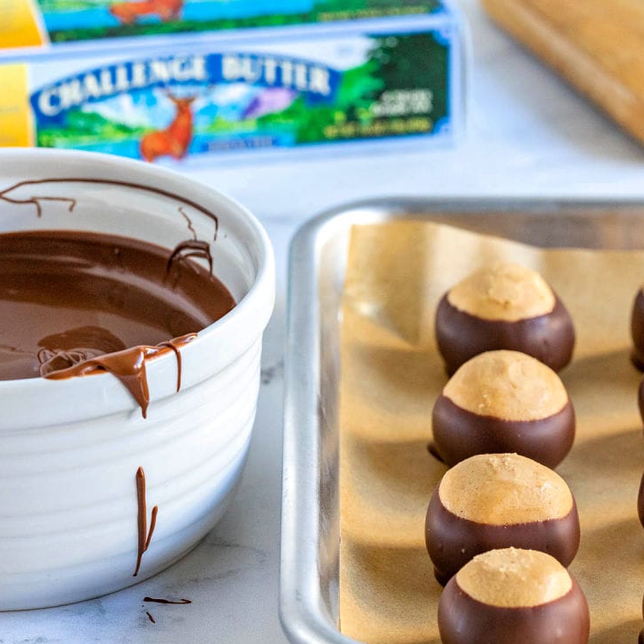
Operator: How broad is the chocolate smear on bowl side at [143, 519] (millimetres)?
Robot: approx. 4 millimetres
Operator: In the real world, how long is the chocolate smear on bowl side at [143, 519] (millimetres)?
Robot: approx. 21 millimetres
